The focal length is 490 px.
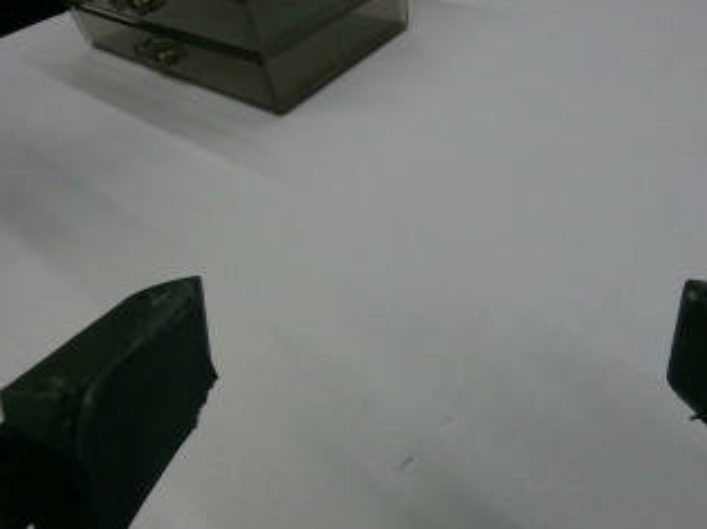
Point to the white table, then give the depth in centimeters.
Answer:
[503, 220], 20.8 centimeters

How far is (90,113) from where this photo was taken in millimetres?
339

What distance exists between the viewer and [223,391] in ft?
0.582

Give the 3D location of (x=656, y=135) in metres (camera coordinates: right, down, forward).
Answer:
(0.149, -0.064, 0.227)

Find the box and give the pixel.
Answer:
(259, 41)

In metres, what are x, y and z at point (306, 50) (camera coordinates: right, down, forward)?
(-0.027, -0.126, 0.288)

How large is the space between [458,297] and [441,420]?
1.98 inches

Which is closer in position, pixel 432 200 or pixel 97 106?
pixel 432 200

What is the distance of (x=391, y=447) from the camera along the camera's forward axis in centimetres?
15.3

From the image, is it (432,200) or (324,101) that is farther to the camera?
(324,101)

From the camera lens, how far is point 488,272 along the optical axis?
191 mm

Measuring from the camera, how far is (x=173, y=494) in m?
0.156

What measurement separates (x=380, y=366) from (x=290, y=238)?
80mm

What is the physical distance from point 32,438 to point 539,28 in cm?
35.5

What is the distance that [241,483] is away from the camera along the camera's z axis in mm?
155

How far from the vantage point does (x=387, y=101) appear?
28.7 cm

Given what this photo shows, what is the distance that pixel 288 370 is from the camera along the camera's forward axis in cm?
17.8

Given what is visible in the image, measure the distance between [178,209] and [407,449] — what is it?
0.169 metres

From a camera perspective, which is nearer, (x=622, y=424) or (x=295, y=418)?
(x=622, y=424)
